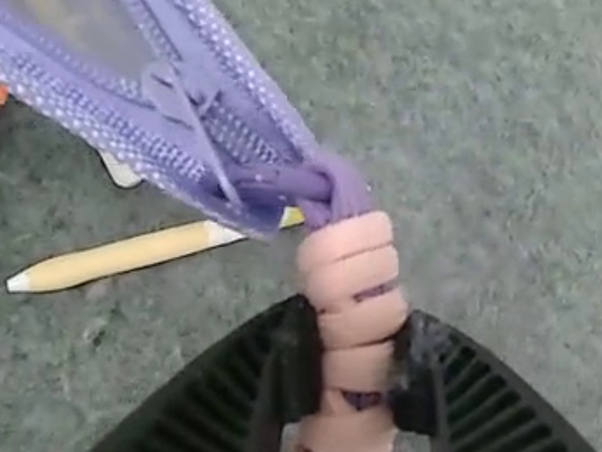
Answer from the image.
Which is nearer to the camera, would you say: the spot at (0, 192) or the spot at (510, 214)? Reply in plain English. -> That would be the spot at (0, 192).
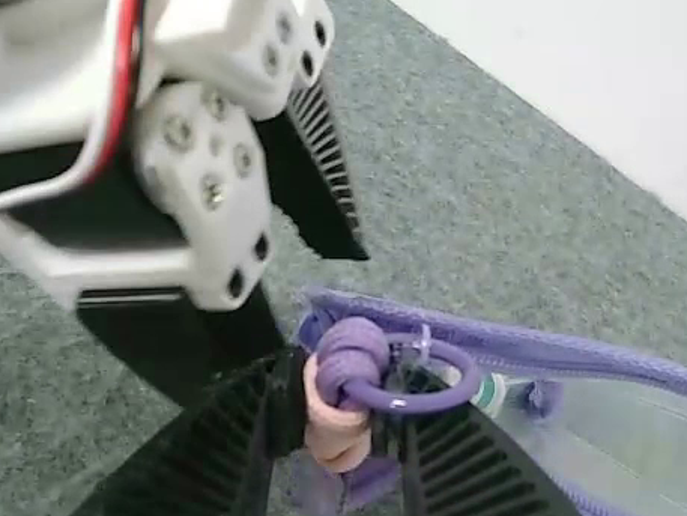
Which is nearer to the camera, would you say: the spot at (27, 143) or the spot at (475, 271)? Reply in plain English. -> That would be the spot at (27, 143).
